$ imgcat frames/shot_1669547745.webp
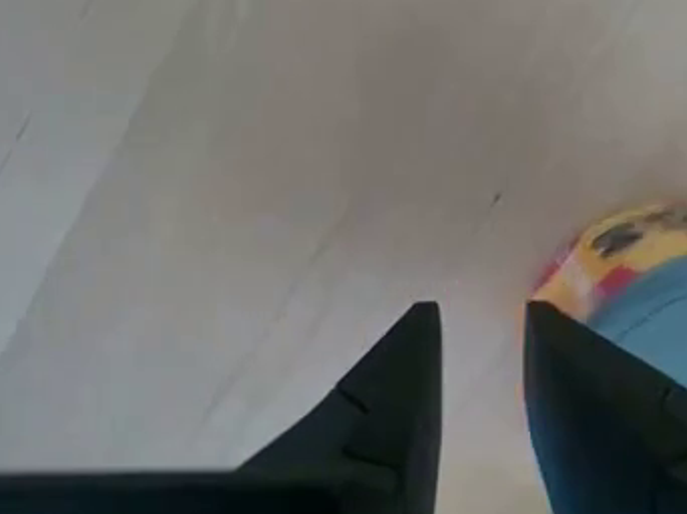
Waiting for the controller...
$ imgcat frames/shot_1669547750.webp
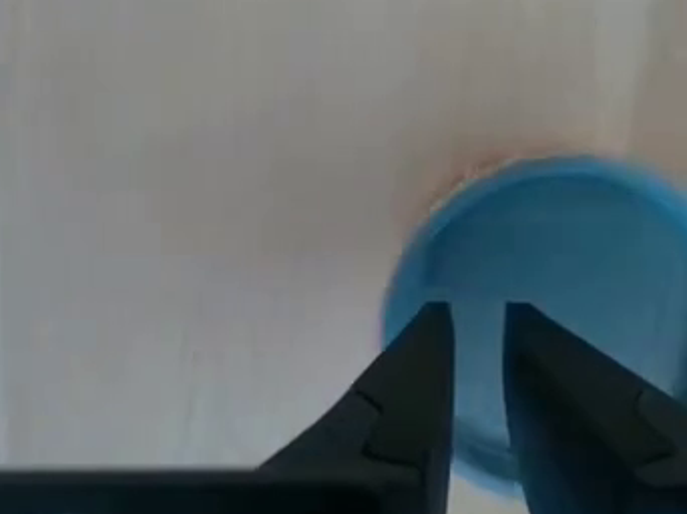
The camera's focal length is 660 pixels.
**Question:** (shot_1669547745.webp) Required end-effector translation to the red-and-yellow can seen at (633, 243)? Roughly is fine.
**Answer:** 0.03 meters to the right; 0.01 meters up; 0.02 meters forward

